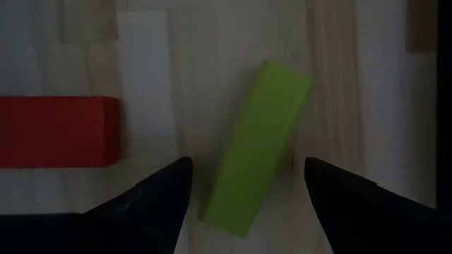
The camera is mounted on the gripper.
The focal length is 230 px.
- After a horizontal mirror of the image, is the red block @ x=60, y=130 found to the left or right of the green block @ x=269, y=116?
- Right
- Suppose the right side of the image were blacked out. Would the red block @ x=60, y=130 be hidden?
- No
